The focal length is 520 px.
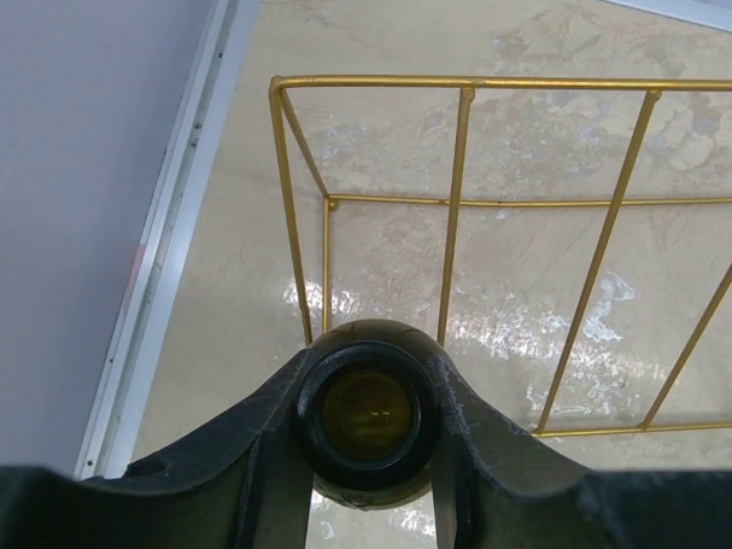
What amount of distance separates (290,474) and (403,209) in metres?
0.344

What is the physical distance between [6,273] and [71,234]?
0.201ft

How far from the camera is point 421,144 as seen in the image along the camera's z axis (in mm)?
437

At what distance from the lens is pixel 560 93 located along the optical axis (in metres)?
0.436

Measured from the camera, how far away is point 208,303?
0.434 meters

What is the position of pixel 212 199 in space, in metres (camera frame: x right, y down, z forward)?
(-0.127, -0.063, 0.443)

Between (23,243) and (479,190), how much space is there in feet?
1.083

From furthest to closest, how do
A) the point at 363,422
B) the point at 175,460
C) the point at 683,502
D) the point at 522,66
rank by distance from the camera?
the point at 522,66, the point at 363,422, the point at 175,460, the point at 683,502

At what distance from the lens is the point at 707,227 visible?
16.52 inches

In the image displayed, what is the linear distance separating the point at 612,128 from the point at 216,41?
0.355 meters

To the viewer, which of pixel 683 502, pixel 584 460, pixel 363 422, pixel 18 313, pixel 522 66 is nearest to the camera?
pixel 683 502

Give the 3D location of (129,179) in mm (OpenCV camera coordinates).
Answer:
(-195, -79, 442)

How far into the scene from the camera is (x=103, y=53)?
14.80 inches

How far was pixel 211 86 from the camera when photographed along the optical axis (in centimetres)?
46.0

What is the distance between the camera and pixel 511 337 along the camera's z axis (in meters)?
0.419

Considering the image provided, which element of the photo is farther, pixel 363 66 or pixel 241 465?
pixel 363 66

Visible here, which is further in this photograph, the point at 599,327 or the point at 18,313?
the point at 599,327

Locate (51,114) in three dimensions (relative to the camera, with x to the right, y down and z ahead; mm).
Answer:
(-200, -102, 341)

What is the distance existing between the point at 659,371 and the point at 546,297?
0.364ft

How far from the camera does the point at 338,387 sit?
0.379 feet

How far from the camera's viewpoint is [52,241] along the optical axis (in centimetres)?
37.1

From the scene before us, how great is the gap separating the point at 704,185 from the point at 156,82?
1.562ft
